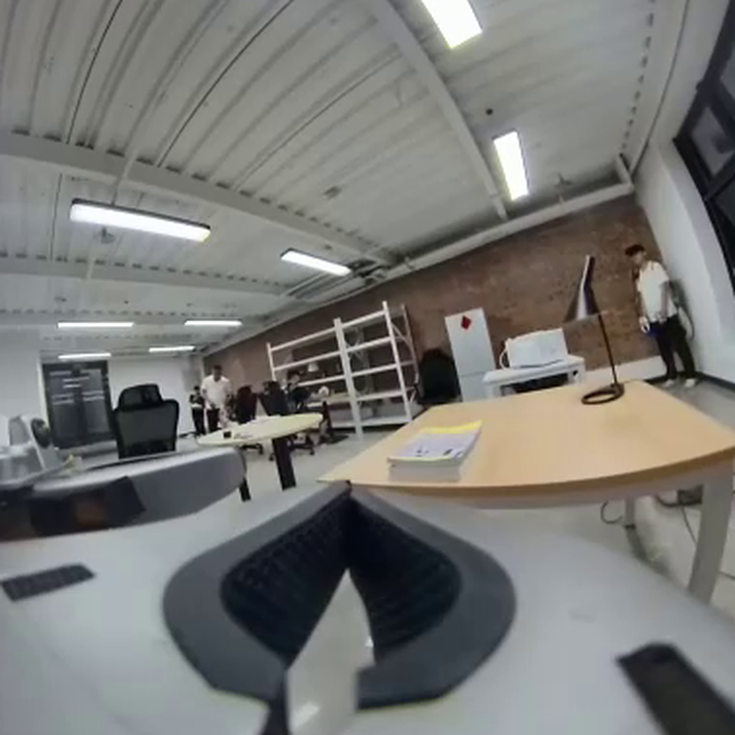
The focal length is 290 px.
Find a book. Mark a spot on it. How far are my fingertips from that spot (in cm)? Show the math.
Where the fingertips would meet: at (329, 475), depth ≈ 10.7 cm
Book: at (438, 452), depth ≈ 66.9 cm
Ahead = object depth - fingertip depth = 66.9 - 10.7 = 56.2 cm
Right of the fingertips ≈ 22.8 cm
Down from the fingertips ≈ 22.5 cm
Total distance = sqrt(ahead^2 + right^2 + down^2) = sqrt(56.2^2 + 22.8^2 + 22.5^2) = 64.7 cm
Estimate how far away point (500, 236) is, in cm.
380.3
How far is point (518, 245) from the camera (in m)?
3.82
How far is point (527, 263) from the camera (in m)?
3.75
